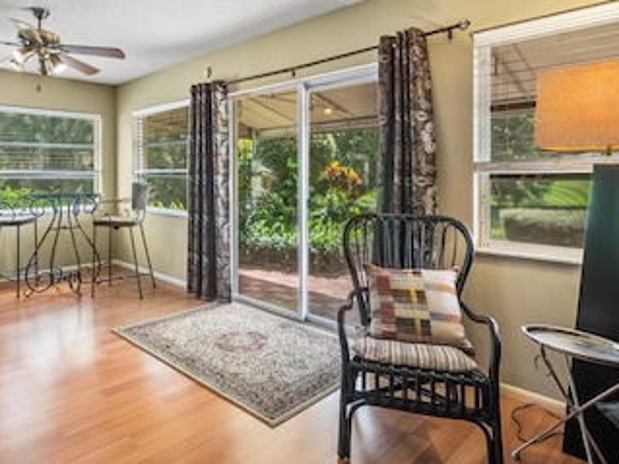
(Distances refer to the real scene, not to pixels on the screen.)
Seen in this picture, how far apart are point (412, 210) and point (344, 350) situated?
3.52ft

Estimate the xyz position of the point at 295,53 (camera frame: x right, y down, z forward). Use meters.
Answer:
(-0.14, -1.52, 3.65)

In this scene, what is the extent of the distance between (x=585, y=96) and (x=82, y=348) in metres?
3.23

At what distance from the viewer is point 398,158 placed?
2.96 m

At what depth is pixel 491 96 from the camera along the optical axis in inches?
111

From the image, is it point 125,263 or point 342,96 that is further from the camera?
point 125,263

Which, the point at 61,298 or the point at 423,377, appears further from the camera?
the point at 61,298

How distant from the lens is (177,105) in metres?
4.75

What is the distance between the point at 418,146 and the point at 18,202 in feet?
14.6

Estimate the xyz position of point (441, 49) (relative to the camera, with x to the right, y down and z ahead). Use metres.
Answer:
(0.79, -1.17, 2.88)

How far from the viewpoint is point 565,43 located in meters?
2.60

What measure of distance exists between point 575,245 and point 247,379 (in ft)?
6.45

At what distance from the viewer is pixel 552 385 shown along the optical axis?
9.11ft

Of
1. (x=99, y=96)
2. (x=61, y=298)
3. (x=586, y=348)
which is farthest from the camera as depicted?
(x=99, y=96)

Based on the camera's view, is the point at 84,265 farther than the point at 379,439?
Yes

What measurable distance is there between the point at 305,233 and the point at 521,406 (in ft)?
6.02

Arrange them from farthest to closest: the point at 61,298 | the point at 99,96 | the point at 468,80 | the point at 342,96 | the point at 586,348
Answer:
the point at 99,96
the point at 61,298
the point at 342,96
the point at 468,80
the point at 586,348

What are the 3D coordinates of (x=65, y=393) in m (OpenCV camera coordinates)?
(-1.42, 0.91, 2.47)

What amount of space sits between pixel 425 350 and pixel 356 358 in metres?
0.31

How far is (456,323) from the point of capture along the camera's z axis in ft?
7.83

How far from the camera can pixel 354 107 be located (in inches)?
138

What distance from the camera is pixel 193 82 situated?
4.55m

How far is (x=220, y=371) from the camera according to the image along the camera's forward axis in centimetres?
286
